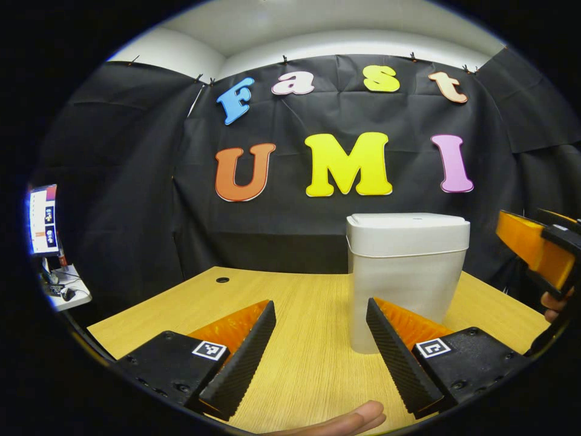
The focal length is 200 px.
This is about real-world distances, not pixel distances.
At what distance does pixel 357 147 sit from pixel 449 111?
53.7 centimetres

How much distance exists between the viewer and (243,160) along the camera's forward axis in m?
0.79

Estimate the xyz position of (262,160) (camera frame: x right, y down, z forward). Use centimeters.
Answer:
(-12.1, -27.2, 77.3)

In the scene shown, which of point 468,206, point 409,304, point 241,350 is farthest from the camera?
point 468,206

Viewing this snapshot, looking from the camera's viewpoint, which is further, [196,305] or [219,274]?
[219,274]

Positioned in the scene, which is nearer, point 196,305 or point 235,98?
point 196,305

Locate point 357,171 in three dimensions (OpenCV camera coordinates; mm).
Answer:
(251, -203, 685)

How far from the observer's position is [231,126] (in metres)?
0.81

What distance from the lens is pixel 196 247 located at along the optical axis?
83.1 cm

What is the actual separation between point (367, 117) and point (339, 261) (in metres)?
0.69

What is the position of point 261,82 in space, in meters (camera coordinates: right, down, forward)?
(-0.201, -0.819, 0.795)

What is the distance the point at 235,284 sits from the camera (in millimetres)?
621

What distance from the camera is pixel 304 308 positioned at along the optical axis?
45.8 centimetres

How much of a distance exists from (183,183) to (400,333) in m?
0.96

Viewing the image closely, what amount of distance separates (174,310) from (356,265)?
1.632 ft

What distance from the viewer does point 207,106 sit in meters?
0.83

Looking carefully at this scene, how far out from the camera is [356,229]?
0.773ft

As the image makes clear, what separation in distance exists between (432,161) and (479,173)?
24.0 centimetres

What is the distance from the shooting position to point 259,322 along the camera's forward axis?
0.361 feet

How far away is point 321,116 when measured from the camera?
2.364 feet

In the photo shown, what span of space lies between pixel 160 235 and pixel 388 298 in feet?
2.98

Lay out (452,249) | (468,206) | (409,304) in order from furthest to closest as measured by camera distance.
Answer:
1. (468,206)
2. (409,304)
3. (452,249)

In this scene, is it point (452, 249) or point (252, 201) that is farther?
point (252, 201)
